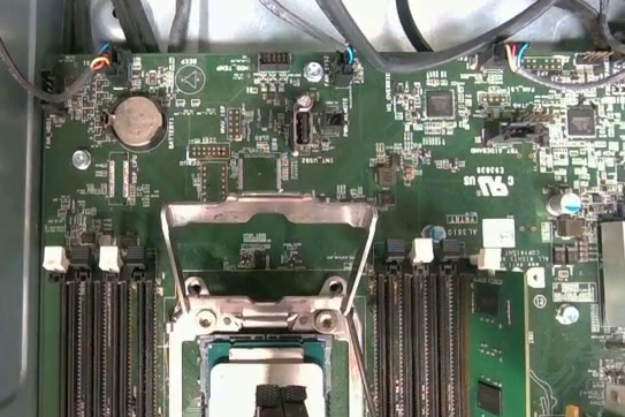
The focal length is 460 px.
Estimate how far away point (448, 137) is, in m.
0.19
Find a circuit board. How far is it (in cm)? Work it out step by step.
Location: (488, 173)
Edge pixels: (45, 272), (602, 276)
Size in the image = √((602 − 45)² + (276 − 272)²) = 557 px
Actual size ≈ 22.1 cm
Depth = focal length × actual size / size in the image = 460 × 22.1 / 557 = 18.3 cm
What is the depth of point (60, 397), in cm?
17.8
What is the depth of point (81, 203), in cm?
18.4
